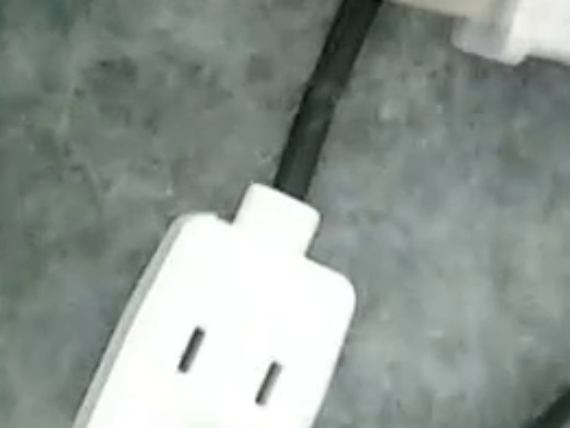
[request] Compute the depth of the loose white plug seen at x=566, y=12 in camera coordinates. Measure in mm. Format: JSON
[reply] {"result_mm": 137}
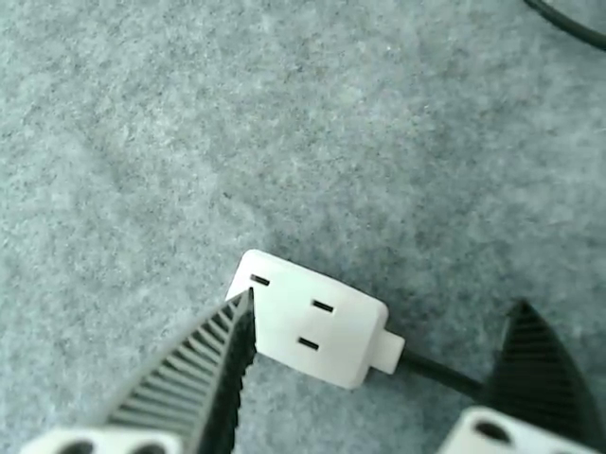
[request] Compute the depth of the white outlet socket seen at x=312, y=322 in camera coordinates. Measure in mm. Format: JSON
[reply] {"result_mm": 129}
